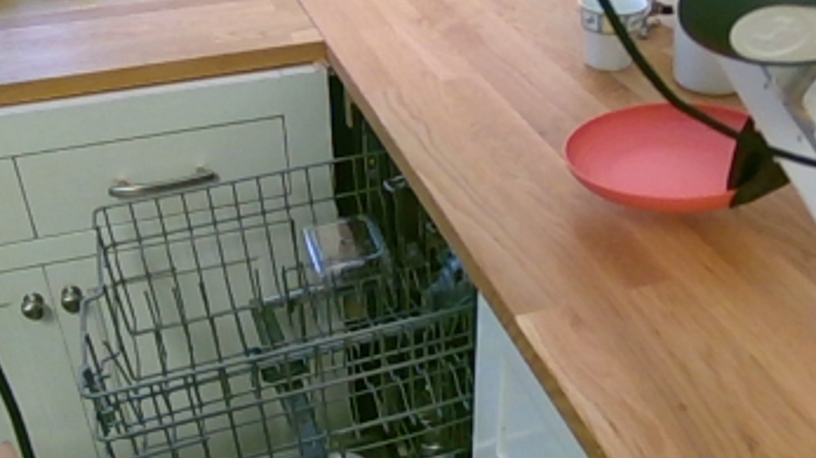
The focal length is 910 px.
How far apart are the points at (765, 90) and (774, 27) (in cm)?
17.5
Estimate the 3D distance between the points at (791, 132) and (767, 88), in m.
0.036
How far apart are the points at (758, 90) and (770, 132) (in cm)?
3.1
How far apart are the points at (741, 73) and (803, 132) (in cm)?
7.2
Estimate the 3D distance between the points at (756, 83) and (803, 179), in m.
0.076
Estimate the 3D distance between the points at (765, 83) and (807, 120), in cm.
4.5
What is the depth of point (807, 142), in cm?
59.9
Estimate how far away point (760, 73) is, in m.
0.628
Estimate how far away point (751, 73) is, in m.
0.639
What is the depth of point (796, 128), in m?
0.607
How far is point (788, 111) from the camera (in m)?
0.610
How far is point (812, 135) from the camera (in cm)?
59.6
